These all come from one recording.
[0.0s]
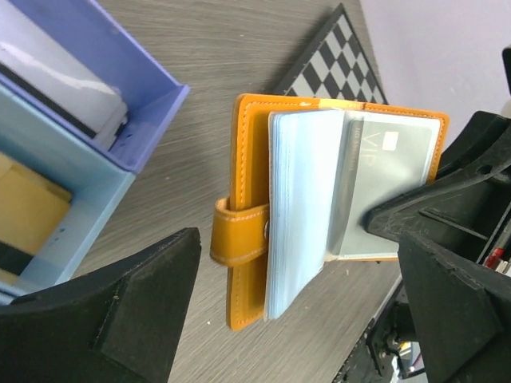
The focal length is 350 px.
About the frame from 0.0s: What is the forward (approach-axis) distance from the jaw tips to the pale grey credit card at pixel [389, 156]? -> Approximately 6.1 centimetres.
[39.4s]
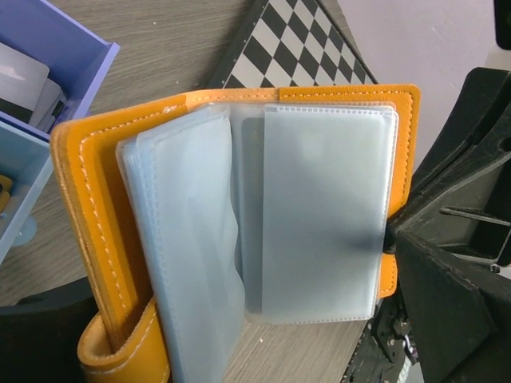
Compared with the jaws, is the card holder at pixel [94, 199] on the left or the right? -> Left, no doubt.
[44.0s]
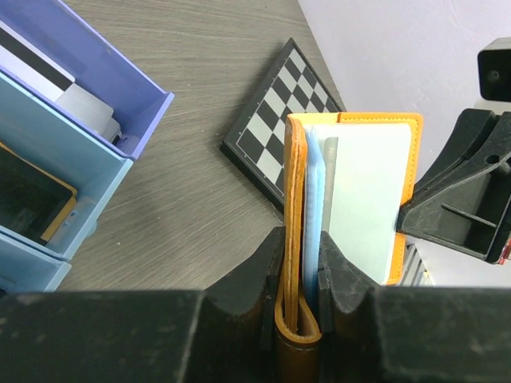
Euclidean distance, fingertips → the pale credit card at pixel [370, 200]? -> 5.2 centimetres away.
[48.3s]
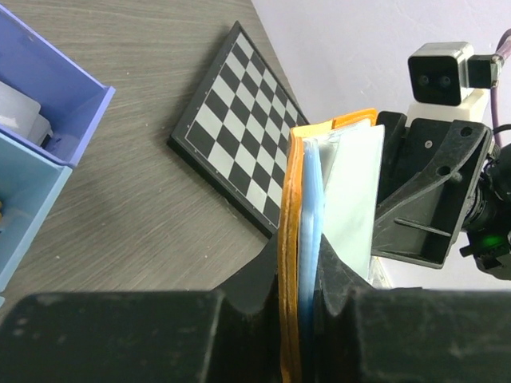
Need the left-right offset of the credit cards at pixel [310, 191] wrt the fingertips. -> I'd say 0.5 centimetres to the right.
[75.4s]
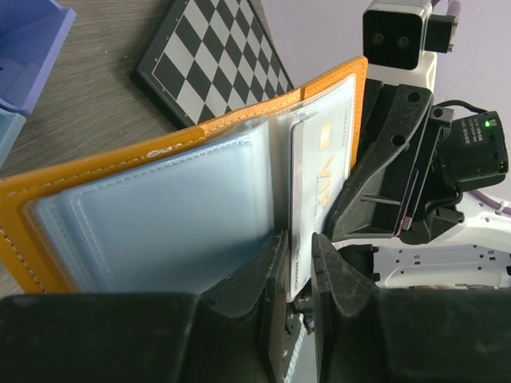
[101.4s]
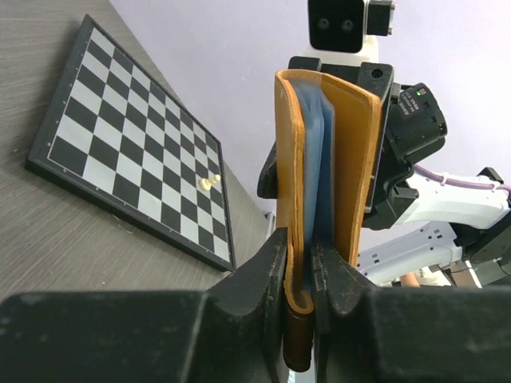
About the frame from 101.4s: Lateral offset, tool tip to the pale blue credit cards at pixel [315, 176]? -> For the pale blue credit cards at pixel [315, 176]: 0.7 centimetres to the right.
